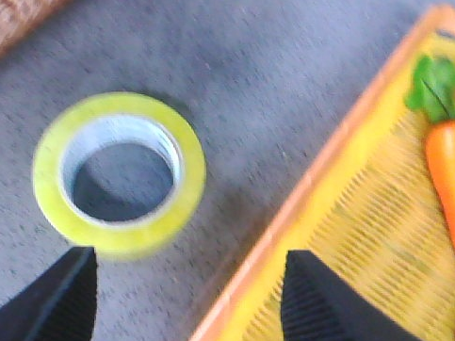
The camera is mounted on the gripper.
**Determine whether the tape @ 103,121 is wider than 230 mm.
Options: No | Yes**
No

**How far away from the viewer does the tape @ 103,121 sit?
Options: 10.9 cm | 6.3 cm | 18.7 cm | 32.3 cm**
32.3 cm

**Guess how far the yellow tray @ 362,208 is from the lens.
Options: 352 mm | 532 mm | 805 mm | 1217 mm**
352 mm

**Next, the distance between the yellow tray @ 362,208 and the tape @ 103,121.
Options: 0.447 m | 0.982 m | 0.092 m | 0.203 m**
0.203 m

